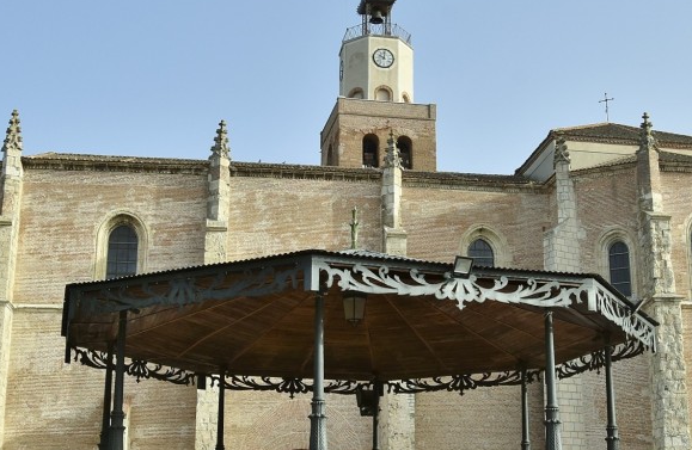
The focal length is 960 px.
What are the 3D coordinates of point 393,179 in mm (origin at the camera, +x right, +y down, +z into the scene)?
(1519, -1426, 30366)

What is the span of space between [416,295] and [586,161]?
2677 cm

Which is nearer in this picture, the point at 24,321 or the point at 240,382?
the point at 240,382

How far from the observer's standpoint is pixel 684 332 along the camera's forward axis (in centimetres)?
2847

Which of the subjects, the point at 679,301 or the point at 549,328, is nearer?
the point at 549,328

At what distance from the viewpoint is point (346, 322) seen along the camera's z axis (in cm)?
1362

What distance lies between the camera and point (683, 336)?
27866 mm

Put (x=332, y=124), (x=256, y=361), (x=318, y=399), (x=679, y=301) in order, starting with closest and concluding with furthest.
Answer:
(x=318, y=399)
(x=256, y=361)
(x=679, y=301)
(x=332, y=124)

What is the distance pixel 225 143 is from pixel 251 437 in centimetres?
903

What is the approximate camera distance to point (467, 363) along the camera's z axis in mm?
15740

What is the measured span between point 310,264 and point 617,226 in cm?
2154

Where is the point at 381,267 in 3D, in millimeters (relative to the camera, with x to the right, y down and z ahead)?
(388, 463, 10321)

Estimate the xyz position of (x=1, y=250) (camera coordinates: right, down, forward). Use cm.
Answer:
(-998, 75, 2894)

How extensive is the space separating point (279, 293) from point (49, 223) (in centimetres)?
2147

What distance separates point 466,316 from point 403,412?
1555 cm

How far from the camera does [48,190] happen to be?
3041 cm

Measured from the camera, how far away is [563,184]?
30164 millimetres

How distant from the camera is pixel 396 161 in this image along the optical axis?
1217 inches

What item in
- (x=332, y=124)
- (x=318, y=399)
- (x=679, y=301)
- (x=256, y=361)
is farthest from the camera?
(x=332, y=124)

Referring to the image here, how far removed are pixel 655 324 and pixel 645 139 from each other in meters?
17.6

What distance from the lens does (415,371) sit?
1660 cm

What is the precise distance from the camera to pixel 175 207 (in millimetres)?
30229

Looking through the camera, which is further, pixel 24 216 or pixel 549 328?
pixel 24 216
